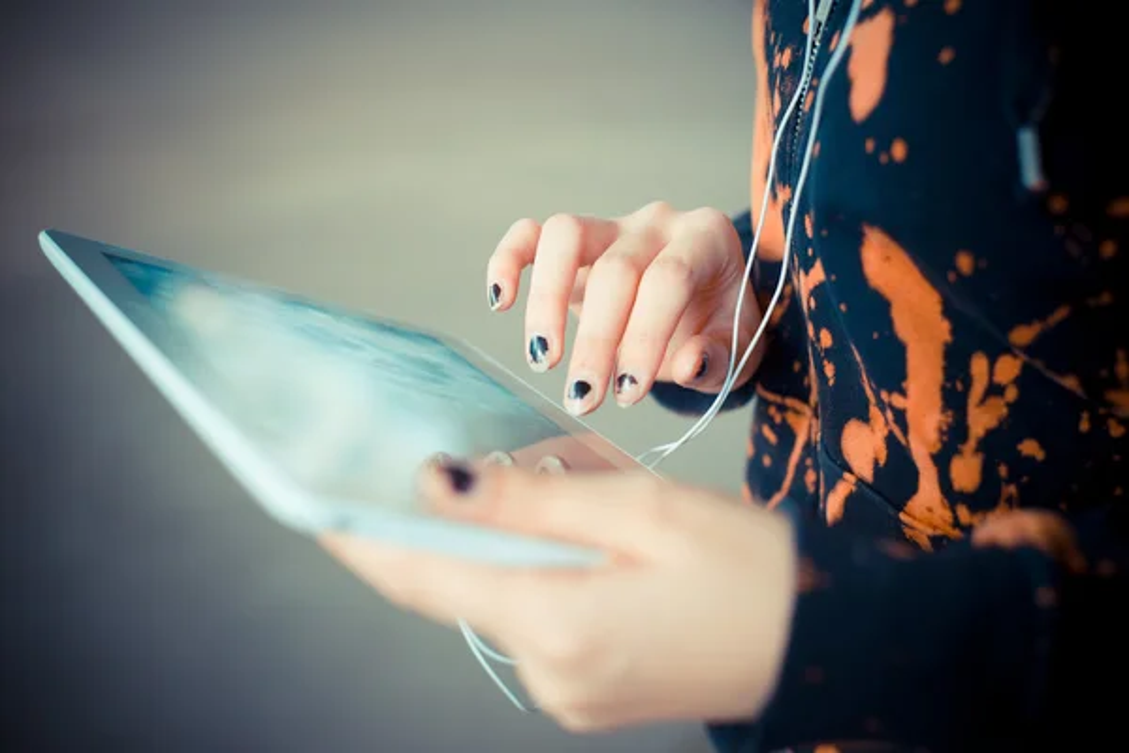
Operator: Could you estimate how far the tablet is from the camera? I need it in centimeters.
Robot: Approx. 24.2 centimetres.
